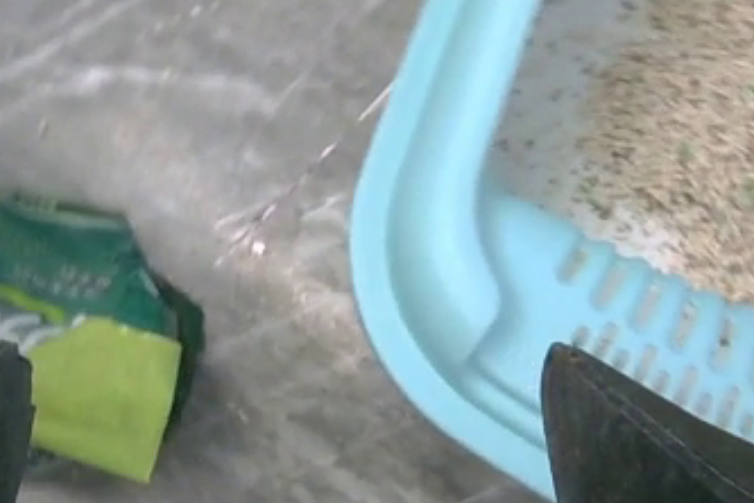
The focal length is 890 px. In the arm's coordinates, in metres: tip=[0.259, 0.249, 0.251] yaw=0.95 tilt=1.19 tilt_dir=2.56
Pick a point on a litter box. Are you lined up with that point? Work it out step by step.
Litter box: at (483, 268)
Spot straight below the gripper: (365, 469)
Error right in the image ≈ 0.044 m
Error up in the image ≈ 0.052 m
Image right, in the arm's axes = (cos(yaw), sin(yaw)) = (cos(0.95), sin(0.95)) = (0.582, 0.813)
Image up, in the arm's axes = (-sin(yaw), cos(yaw)) = (-0.813, 0.582)
Move = error right × image right + error up × image up = 0.044 × (0.582, 0.813) + 0.052 × (-0.813, 0.582) = (-0.017, 0.066) m
Target = tip + move = (0.259, 0.249) + (-0.017, 0.066) = (0.242, 0.315) m
Length of the move = √((-0.017)² + 0.066²) = 0.068 m
Lined up (within 0.02 m)? 0.068 ≥ 0.02, so no
